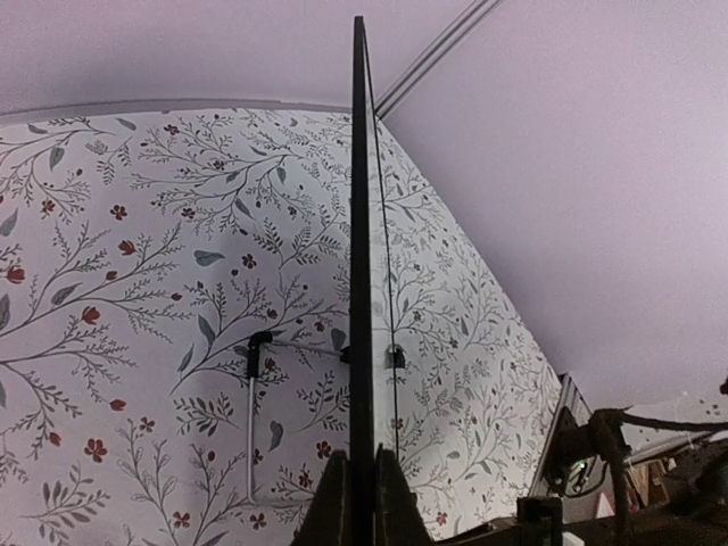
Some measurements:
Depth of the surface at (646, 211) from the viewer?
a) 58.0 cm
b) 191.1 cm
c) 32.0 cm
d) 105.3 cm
a
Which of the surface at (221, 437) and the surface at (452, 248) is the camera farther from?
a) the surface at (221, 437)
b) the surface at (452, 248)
b
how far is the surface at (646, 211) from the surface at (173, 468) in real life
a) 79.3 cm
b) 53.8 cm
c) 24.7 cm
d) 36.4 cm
a
